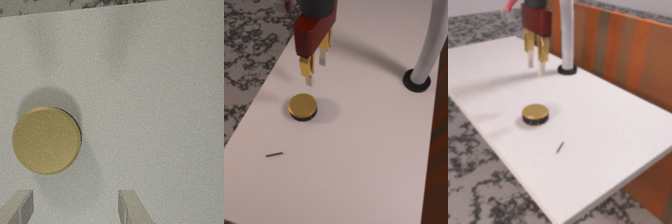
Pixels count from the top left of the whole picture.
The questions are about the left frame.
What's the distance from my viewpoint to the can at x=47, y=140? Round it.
approx. 0.26 m
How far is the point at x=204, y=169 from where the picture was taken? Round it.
approx. 0.31 m
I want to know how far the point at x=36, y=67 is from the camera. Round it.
approx. 0.29 m
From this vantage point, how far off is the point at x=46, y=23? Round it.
approx. 0.30 m
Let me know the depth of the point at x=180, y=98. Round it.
approx. 0.31 m
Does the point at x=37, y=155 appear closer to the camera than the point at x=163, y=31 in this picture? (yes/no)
yes
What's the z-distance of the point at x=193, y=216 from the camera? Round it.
approx. 0.31 m
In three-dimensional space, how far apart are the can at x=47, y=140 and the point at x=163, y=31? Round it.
approx. 0.20 m
